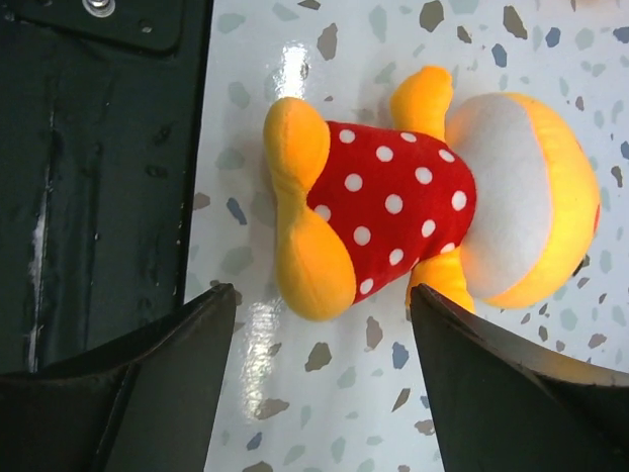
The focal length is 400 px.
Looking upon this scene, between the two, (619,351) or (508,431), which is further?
(619,351)

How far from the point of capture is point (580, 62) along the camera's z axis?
0.949 feet

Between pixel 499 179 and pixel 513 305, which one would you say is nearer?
pixel 499 179

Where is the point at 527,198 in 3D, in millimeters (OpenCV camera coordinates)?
(95, -17, 175)

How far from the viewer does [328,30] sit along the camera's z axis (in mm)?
226

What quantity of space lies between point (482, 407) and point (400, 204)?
10.7cm

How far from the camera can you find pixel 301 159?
0.552 ft

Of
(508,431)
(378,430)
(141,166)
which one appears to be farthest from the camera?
(378,430)

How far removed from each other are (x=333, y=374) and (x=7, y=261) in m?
0.180

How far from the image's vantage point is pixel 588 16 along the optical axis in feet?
0.945

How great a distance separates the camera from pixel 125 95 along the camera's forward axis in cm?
19.4

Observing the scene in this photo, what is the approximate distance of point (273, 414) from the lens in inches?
9.20

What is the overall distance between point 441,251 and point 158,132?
0.495 feet

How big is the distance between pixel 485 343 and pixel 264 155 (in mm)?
164

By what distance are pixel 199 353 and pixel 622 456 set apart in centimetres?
9.1

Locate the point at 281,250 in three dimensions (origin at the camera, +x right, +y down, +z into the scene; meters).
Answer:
(-0.013, 0.006, 0.160)

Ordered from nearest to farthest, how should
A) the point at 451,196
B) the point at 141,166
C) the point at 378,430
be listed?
the point at 451,196
the point at 141,166
the point at 378,430

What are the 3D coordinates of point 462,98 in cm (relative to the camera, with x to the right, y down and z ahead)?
(9.7, -9.0, 25.9)

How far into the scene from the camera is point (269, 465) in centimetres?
23.5

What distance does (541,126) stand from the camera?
185 millimetres

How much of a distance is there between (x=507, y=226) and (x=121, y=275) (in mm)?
186

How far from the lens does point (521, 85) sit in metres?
0.273
